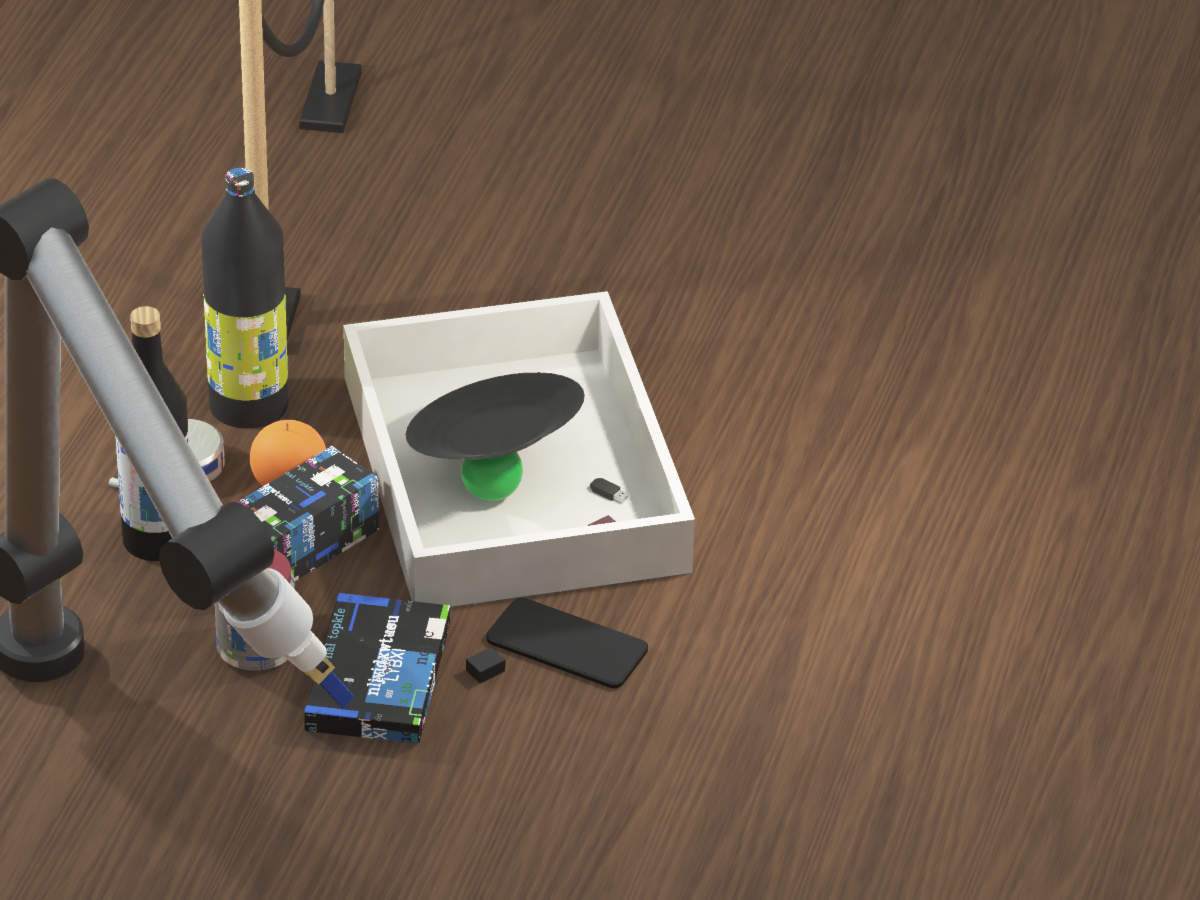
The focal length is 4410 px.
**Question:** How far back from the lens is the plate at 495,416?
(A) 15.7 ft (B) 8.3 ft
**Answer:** A

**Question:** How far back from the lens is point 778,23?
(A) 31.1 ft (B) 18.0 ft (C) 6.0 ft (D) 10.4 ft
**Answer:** B

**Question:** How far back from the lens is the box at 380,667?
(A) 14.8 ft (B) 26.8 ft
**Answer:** A

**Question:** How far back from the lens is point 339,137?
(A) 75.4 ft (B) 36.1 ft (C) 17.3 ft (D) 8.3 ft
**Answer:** C

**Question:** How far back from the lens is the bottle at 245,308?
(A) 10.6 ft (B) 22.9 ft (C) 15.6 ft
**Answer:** C

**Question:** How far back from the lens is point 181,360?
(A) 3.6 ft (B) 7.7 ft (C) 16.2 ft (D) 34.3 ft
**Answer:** C

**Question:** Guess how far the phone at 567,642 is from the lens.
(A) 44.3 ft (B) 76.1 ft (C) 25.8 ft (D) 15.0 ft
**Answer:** D

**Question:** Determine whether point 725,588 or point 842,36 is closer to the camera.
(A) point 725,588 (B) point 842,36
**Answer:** A

